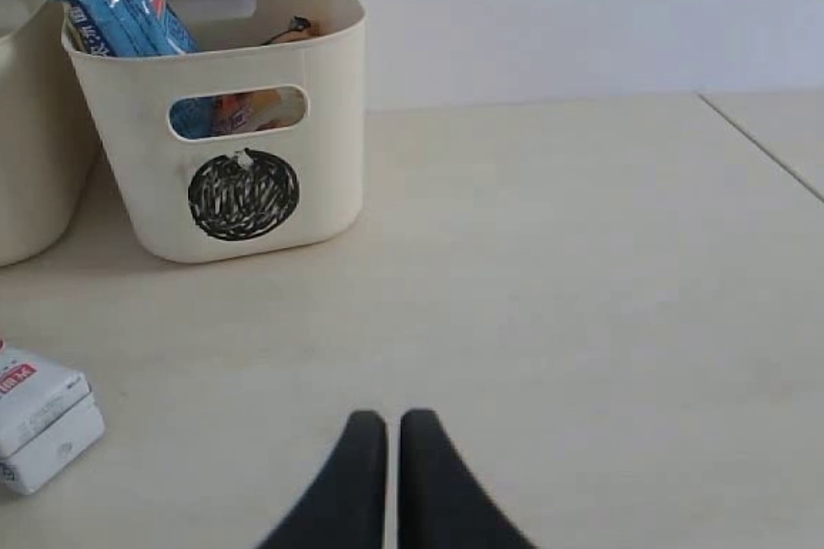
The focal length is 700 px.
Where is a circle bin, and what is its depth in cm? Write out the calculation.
Pixel: (171, 176)
Endpoints: (91, 110), (362, 110)
Size in the image = 362 - 91 = 271 px
Physical size ≈ 15.7 cm
Distance from the camera = focal length · physical size / size in the image = 700 · 15.7 / 271 = 40.6 cm
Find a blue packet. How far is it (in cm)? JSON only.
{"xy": [117, 16], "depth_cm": 41.7}
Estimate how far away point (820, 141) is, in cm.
59.5
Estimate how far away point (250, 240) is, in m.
0.461
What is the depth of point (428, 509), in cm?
8.5
